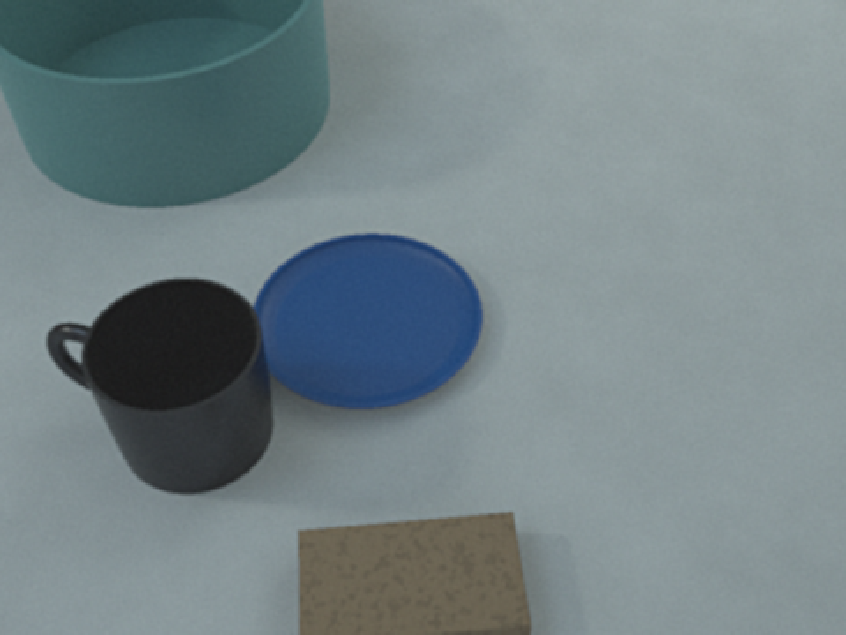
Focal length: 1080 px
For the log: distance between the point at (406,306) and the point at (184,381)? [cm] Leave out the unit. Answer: 13.8
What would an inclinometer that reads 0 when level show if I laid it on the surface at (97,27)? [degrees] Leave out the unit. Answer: 87
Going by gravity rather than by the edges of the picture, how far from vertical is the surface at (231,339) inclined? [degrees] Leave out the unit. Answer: 2
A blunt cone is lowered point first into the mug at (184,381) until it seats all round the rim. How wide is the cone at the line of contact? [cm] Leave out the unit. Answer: 8.4
